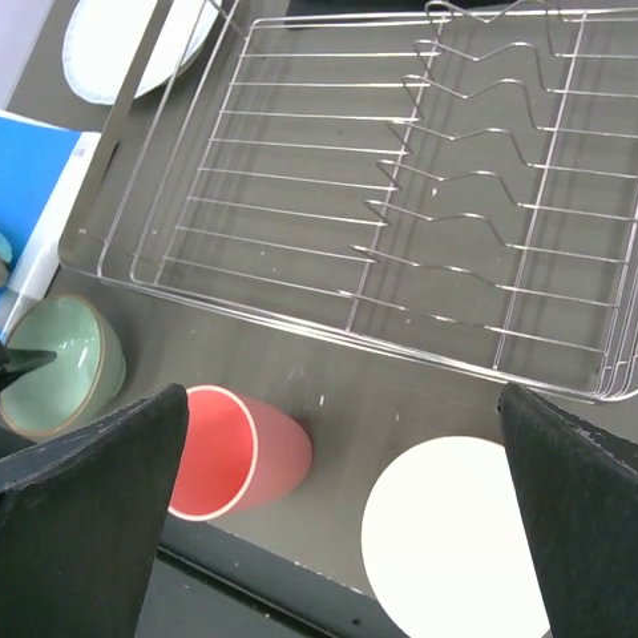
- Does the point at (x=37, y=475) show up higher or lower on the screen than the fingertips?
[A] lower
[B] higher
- A
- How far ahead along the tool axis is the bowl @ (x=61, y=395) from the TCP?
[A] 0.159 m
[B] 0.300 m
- A
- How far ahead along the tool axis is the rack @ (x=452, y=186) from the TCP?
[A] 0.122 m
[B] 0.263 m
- B
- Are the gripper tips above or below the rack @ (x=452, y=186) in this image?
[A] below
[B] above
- A
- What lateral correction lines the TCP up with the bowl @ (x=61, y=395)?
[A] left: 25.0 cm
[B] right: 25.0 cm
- A
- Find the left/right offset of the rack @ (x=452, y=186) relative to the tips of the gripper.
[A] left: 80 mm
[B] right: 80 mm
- B
